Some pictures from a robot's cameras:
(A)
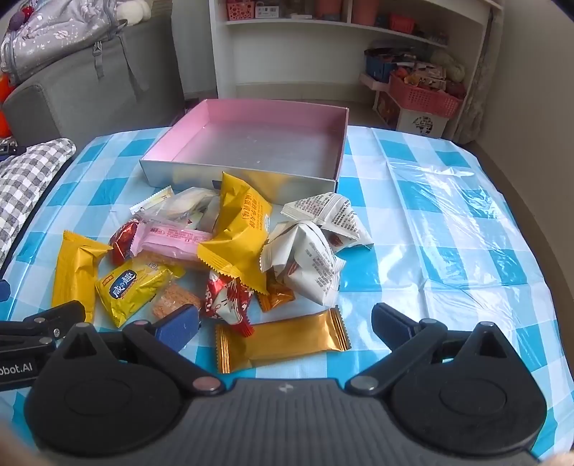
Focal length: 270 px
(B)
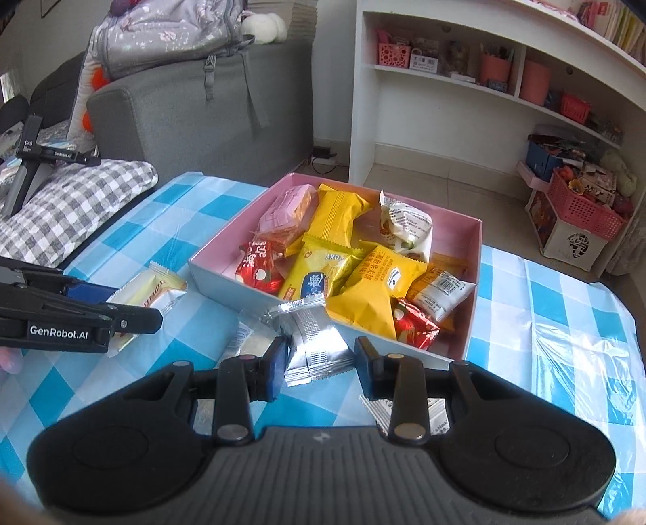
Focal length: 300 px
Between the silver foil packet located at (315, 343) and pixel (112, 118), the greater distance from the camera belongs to pixel (112, 118).
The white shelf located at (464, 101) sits 0.908 meters from the camera.
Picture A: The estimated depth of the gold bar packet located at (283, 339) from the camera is 0.202 meters.
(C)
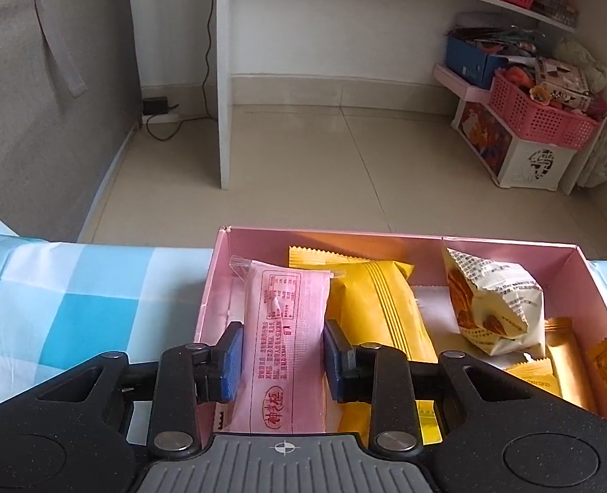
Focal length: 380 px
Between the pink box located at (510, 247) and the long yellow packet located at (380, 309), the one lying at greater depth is the pink box.
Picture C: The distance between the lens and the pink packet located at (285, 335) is 0.141 meters.
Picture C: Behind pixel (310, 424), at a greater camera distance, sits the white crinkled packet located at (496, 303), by 0.056 meters.
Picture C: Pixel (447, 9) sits 0.897 meters from the camera.
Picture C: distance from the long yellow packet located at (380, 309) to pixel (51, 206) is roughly 0.514 meters
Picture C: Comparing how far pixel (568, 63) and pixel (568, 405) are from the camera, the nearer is pixel (568, 405).
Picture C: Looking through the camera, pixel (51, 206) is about 0.477 meters away.
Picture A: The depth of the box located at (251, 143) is 0.381 meters.
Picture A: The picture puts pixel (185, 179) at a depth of 0.305 meters.
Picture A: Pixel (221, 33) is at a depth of 0.697 meters.
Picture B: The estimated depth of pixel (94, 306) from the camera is 0.129 meters.
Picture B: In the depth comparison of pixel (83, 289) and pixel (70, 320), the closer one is pixel (70, 320).
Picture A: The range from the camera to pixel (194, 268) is 0.242 meters.
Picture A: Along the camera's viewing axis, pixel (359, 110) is 1.159 meters out.
